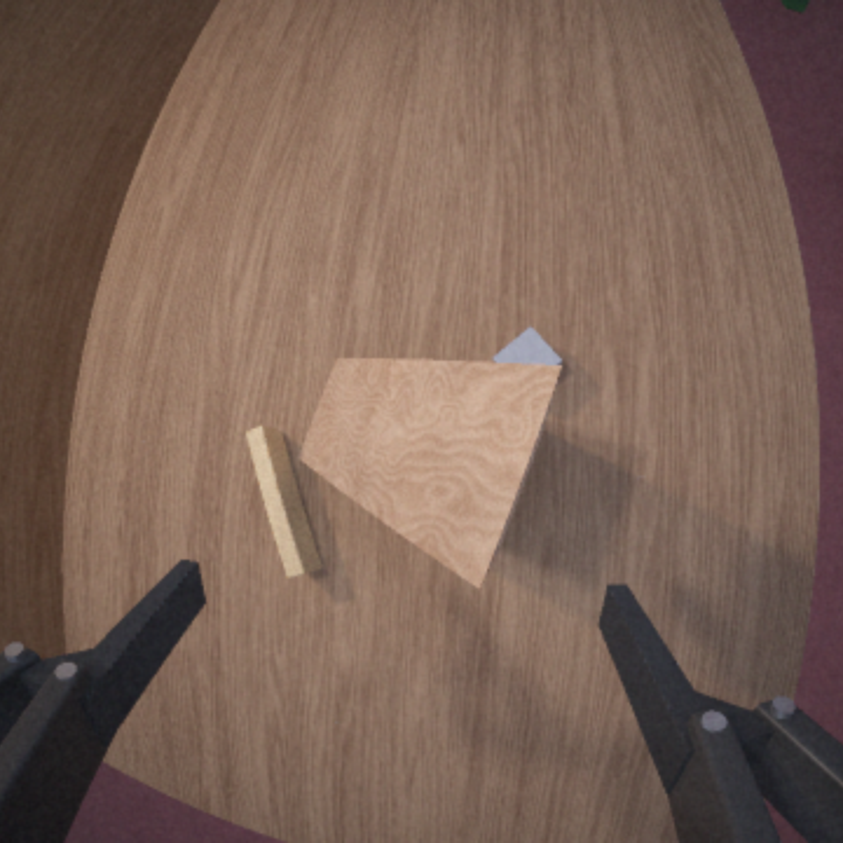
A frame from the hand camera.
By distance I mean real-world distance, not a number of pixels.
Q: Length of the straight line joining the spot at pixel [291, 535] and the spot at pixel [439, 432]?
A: 13.0 cm
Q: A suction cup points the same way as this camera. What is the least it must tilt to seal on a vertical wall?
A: 75 degrees
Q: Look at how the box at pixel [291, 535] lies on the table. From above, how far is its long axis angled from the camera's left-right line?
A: 71 degrees
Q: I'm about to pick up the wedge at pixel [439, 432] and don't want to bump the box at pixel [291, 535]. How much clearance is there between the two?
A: 0.6 cm
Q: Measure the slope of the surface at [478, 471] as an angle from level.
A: 47 degrees
